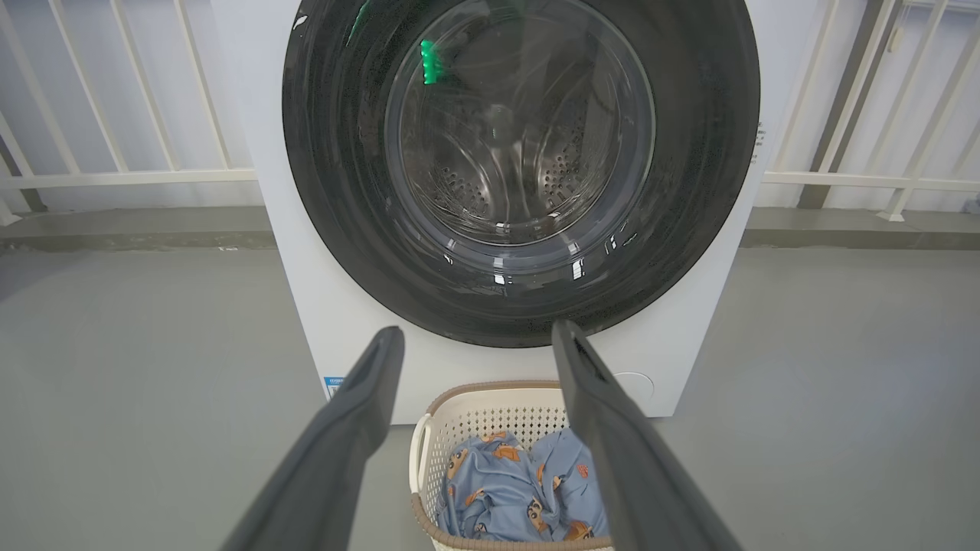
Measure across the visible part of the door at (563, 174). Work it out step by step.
Real size ≈ 48.0 cm
Edges: (292, 174), (746, 174)
Apparent size = 746 − 292 = 454 px
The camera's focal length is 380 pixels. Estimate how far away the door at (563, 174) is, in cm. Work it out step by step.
Distance = focal length × real size ÷ apparent size = 380 × 48.0 ÷ 454 = 40.2 cm
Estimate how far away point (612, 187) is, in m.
0.471
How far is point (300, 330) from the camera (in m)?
0.872
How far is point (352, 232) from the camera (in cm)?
43.6
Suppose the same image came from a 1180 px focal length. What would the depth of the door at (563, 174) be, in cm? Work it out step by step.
Distance = focal length × real size ÷ apparent size = 1180 × 48.0 ÷ 454 = 124.8 cm
